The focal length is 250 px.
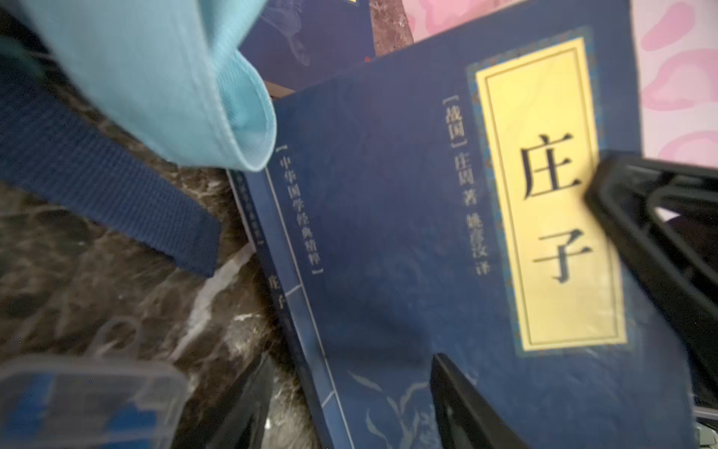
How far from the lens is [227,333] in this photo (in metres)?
0.10

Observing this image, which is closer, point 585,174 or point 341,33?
point 585,174

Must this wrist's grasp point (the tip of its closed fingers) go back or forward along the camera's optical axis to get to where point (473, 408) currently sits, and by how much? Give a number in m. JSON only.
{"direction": "back", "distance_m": 0.028}

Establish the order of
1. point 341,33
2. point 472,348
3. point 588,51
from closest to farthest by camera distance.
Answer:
point 588,51 → point 472,348 → point 341,33

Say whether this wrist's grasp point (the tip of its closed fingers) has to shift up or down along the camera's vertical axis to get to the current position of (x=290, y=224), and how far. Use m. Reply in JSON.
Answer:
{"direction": "up", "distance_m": 0.051}

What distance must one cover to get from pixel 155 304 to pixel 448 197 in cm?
10.7

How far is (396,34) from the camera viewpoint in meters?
0.28

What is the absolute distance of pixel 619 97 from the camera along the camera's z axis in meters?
0.07

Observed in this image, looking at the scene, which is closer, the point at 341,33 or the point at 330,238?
the point at 330,238

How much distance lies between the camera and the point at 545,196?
0.08 m

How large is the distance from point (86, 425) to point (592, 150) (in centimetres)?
16.7

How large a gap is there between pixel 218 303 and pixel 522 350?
0.12 m

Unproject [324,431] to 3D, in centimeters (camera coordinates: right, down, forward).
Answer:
(-1.2, 8.9, 11.5)

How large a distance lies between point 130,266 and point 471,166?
11.8 cm

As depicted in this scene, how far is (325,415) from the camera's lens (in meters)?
0.11

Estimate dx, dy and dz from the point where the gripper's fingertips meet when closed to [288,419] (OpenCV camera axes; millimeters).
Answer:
(-28, 34, 23)

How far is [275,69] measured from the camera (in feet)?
0.42

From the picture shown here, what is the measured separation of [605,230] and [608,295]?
2.2 centimetres

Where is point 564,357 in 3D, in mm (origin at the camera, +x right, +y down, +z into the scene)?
(77, 45, 90)

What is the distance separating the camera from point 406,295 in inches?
3.84

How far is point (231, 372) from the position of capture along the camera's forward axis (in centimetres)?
10.1

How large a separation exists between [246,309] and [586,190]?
13.1 centimetres

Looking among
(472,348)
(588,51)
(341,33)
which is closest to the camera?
(588,51)

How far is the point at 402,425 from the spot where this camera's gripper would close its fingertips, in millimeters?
42

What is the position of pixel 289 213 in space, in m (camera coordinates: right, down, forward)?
(-0.024, -0.004, 0.101)

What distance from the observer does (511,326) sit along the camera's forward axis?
91 millimetres
